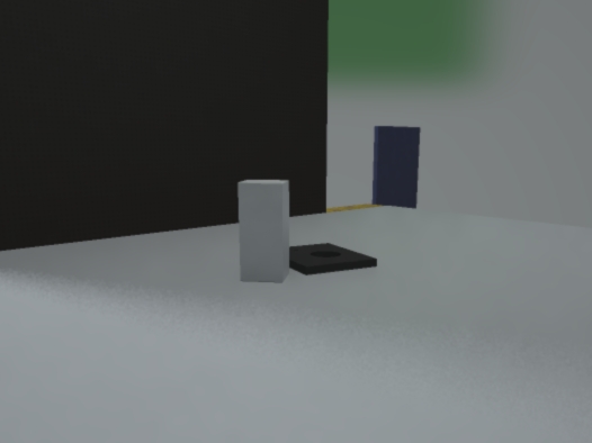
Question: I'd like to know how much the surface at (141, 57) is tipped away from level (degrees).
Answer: 90

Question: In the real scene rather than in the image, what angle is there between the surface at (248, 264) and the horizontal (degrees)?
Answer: 90

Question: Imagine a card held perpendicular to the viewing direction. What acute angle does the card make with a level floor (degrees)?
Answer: 82

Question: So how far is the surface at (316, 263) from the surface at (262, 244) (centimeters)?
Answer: 7

